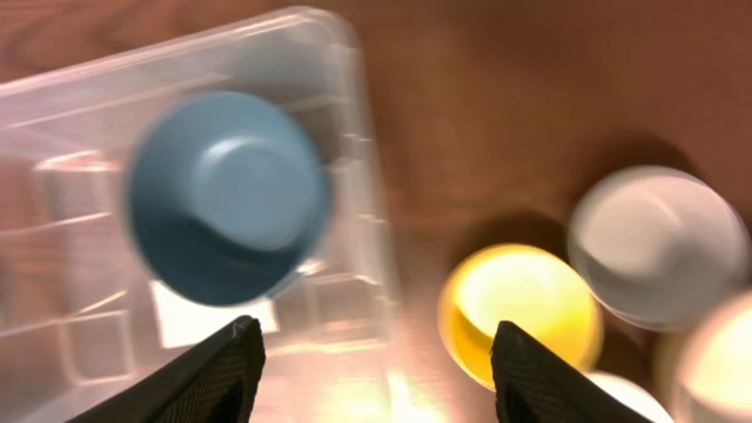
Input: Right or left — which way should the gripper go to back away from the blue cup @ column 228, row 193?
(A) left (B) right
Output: B
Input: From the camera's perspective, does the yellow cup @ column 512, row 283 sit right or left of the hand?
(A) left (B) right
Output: B
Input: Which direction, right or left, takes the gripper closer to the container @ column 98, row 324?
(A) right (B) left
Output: B
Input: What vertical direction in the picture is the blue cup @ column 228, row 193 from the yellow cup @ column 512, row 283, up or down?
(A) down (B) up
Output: B
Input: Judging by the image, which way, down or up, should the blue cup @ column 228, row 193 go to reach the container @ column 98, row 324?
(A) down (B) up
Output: A
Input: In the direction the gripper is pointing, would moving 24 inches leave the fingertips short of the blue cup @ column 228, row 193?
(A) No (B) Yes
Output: A
